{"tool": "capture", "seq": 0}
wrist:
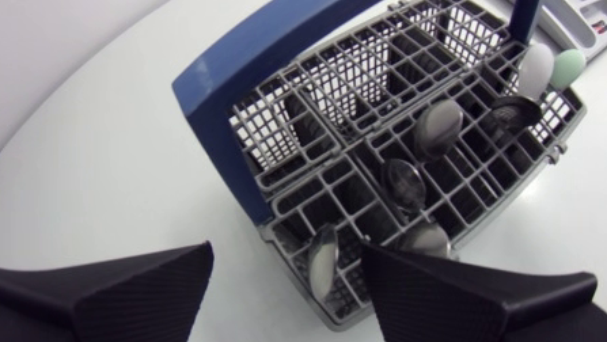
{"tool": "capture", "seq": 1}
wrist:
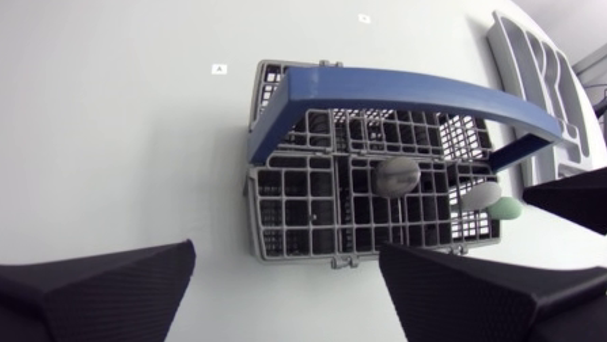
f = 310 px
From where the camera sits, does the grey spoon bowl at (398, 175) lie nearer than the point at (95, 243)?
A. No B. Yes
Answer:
B. Yes
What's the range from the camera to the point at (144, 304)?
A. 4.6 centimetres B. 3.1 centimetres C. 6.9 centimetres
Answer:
C. 6.9 centimetres
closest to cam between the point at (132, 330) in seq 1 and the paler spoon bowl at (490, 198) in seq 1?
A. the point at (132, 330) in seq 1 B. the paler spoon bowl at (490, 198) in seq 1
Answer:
A. the point at (132, 330) in seq 1
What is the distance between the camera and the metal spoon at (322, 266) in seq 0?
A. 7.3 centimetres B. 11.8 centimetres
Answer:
B. 11.8 centimetres
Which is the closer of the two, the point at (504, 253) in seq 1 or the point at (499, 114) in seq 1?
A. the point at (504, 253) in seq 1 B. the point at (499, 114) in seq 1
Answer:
B. the point at (499, 114) in seq 1
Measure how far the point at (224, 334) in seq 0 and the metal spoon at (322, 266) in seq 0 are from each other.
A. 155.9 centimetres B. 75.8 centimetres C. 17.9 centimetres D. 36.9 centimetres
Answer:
C. 17.9 centimetres
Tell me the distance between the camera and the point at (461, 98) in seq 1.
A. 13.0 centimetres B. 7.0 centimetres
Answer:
A. 13.0 centimetres
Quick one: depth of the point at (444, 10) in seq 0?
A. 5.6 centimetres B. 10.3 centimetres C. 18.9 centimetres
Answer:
C. 18.9 centimetres
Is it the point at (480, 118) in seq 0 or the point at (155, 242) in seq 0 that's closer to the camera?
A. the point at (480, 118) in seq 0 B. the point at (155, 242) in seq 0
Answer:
A. the point at (480, 118) in seq 0
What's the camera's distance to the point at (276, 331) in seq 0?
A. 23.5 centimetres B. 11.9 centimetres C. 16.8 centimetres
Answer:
A. 23.5 centimetres
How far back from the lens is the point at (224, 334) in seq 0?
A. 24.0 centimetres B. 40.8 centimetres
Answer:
A. 24.0 centimetres
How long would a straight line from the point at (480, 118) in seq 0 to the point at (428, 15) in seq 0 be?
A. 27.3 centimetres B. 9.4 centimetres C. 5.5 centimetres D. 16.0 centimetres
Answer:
B. 9.4 centimetres
